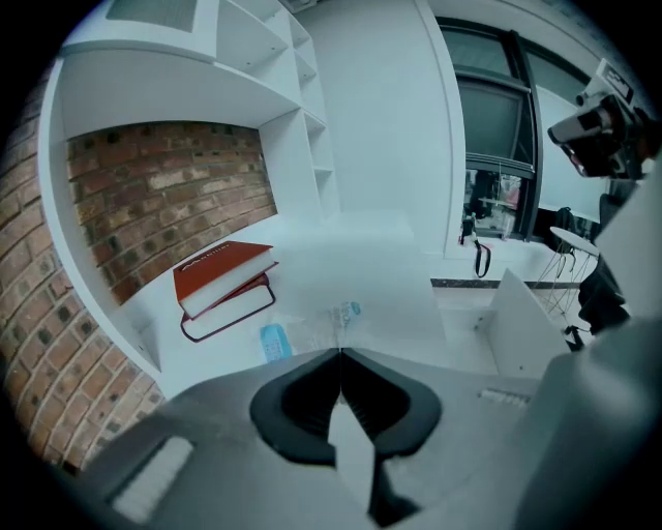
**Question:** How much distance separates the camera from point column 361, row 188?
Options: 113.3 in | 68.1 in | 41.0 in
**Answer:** 41.0 in

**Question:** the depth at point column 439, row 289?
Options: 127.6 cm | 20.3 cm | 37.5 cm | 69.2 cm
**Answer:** 127.6 cm

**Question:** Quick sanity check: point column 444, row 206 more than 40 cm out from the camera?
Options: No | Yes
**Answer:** Yes

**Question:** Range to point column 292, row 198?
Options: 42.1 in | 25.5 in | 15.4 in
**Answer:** 25.5 in

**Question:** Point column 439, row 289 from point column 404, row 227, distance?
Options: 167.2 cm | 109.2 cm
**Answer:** 109.2 cm

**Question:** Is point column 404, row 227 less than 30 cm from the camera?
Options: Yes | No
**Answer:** No

